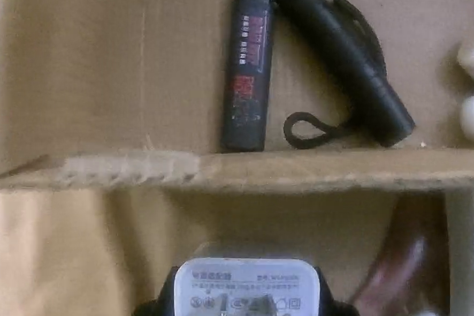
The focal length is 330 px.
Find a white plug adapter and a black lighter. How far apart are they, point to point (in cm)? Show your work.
White plug adapter: at (247, 301), depth ≈ 8.5 cm
Black lighter: at (247, 68), depth ≈ 13.1 cm
Difference across the image ≈ 8.0 cm
Depth difference = 13.1 - 8.5 = 4.6 cm
Straight-line distance = sqrt(difference across the image^2 + depth difference^2) = sqrt(8.0^2 + 4.6^2) = 9.2 cm
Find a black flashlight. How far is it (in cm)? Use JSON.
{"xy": [348, 62], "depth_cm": 12.7}
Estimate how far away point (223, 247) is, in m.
0.130
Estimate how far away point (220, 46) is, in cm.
13.8
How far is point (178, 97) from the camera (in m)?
0.139
